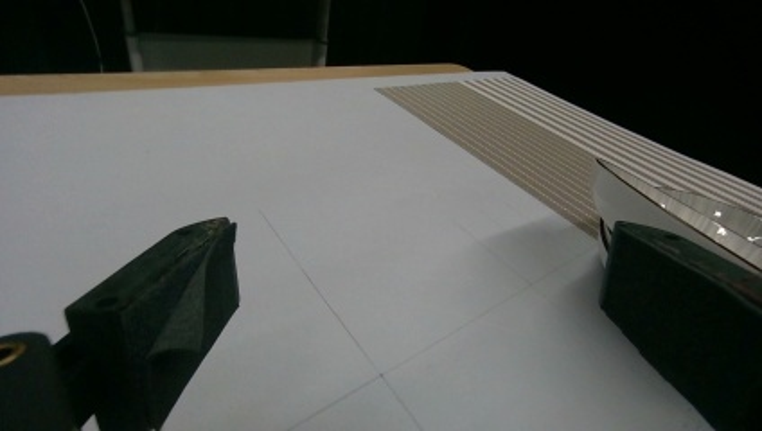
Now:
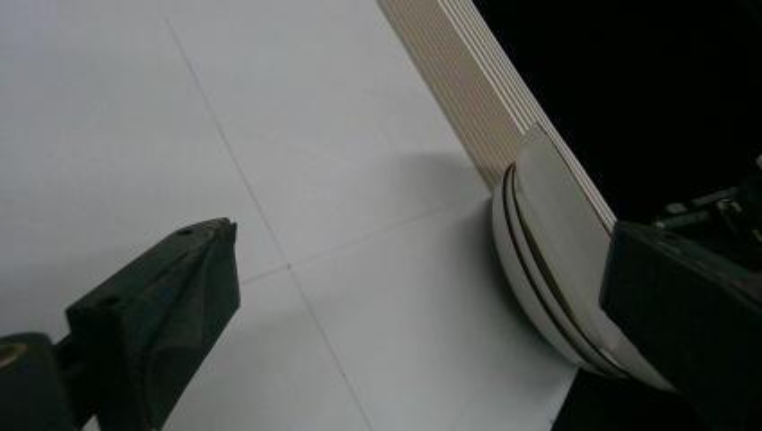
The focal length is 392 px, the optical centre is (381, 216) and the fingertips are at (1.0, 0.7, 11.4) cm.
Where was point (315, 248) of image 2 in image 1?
[406, 352]
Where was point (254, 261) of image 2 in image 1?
[347, 377]
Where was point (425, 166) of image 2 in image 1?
[511, 242]
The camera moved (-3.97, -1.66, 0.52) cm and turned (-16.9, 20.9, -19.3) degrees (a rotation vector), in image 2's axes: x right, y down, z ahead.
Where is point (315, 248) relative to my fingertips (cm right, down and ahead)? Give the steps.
Same point in image 1: (406, 352)
Lens distortion: small
Corrected for the turn = (406, 352) rotated by (16.9, -20.9, 19.3) degrees = (235, 213)
Shift in x = 235 − 315 = -80 px
Pixels from centre = 235 − 381 = -146 px
Depth = (focal length × move right − pixels from centre × move ahead) / shift = (392 × (-3.97) − (-146) × 0.52) / (-80) = (-1556.24 − (-75.92)) / (-80) = -1480.32 / (-80) = 18.5 cm
Right of the camera = (x − centre x) × depth / focal length = (315 − 381) × 18.5 / 392 = -3.1 cm
Down from the camera = (y − centre y) × depth / focal length = (248 − 216) × 18.5 / 392 = 1.5 cm
Offset = (right, down, depth) − fingertips = (-3.1, 1.5, 18.5) − (1.0, 0.7, 11.4) = (-4.1, 0.8, 7.1) cm
Would closing now pinch that exact spot? no
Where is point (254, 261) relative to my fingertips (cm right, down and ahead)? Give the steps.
Same point in image 1: (347, 377)
Lens distortion: small
Corrected for the turn = (347, 377) rotated by (16.9, -20.9, 19.3) degrees = (164, 220)
Shift in x = 164 − 254 = -90 px
Pixels from centre = 164 − 381 = -217 px
Depth = (focal length × move right − pixels from centre × move ahead) / shift = (392 × (-3.97) − (-217) × 0.52) / (-90) = (-1556.24 − (-112.84)) / (-90) = -1443.4 / (-90) = 16.0 cm
Right of the camera = (x − centre x) × depth / focal length = (254 − 381) × 16.0 / 392 = -5.2 cm
Down from the camera = (y − centre y) × depth / focal length = (261 − 216) × 16.0 / 392 = 1.8 cm
Offset = (right, down, depth) − fingertips = (-5.2, 1.8, 16.0) − (1.0, 0.7, 11.4) = (-6.2, 1.1, 4.6) cm
Would closing now pinch that exact spot? no
